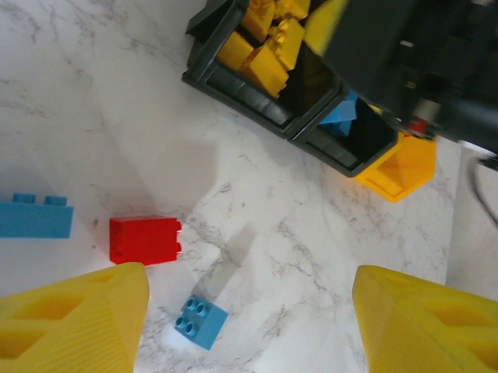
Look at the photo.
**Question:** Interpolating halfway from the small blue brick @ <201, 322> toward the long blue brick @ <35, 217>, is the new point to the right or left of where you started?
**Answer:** Left

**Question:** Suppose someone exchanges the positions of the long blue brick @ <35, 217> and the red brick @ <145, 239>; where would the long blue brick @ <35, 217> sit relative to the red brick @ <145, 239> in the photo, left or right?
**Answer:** Right

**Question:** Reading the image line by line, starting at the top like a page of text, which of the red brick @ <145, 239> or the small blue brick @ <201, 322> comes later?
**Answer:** The small blue brick

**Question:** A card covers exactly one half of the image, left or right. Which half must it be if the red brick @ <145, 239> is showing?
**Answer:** Right

